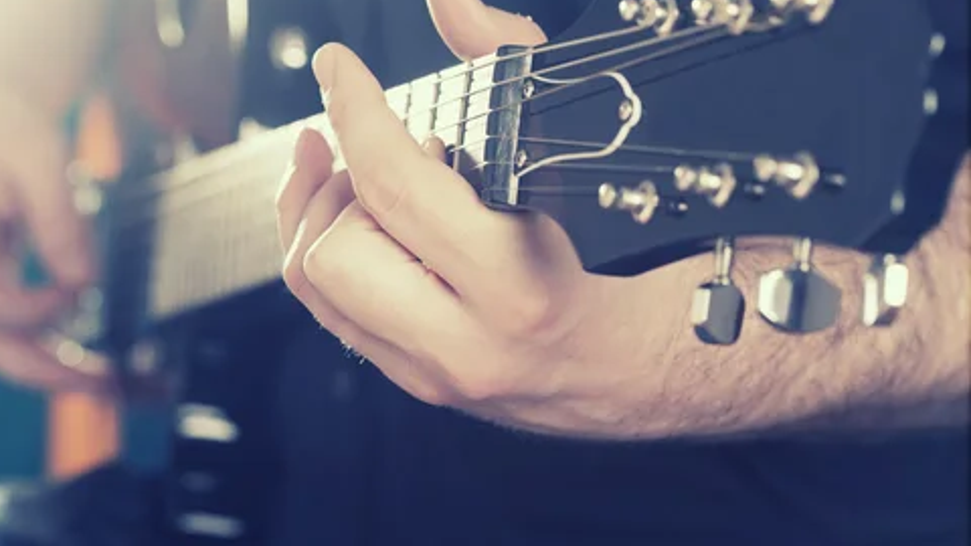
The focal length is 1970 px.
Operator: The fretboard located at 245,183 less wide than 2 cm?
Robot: no
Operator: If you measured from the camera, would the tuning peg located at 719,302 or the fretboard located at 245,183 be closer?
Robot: the tuning peg
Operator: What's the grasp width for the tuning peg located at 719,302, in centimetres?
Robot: approximately 1.4 cm
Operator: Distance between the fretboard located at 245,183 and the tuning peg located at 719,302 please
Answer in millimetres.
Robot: approximately 313 mm
